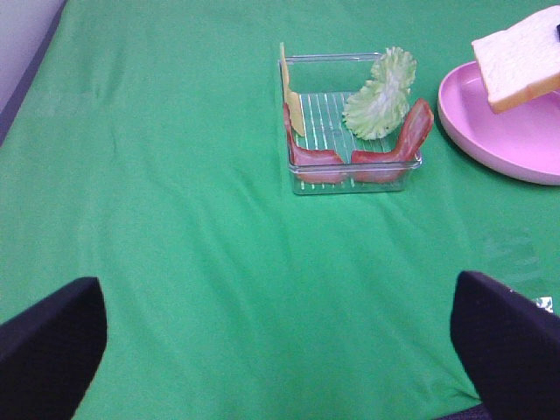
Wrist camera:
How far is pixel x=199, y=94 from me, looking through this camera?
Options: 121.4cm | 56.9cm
56.9cm
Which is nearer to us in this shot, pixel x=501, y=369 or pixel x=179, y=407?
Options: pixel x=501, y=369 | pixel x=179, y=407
pixel x=501, y=369
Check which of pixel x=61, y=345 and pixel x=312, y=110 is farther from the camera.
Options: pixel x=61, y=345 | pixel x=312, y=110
pixel x=312, y=110
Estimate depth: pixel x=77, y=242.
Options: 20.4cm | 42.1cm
42.1cm
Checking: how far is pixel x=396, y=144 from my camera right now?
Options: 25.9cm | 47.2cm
47.2cm
